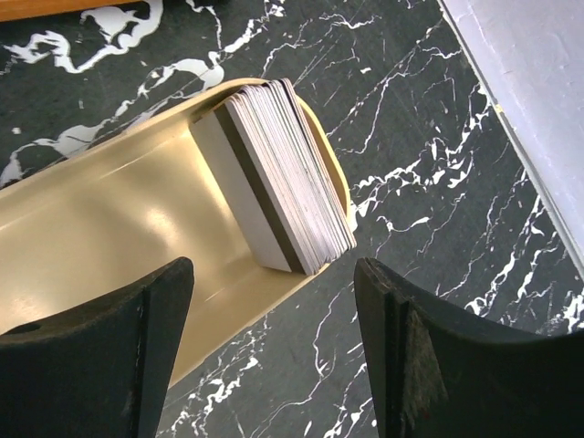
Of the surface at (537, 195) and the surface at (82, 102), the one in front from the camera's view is the surface at (82, 102).
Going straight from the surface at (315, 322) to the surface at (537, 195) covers 258mm.
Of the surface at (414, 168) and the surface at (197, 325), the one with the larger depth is the surface at (414, 168).
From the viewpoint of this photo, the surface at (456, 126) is 284mm away.
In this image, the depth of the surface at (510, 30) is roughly 276mm.
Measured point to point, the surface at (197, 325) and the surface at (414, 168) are 187mm apart.
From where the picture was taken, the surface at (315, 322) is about 237mm away.
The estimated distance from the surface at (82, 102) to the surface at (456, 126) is 258mm.
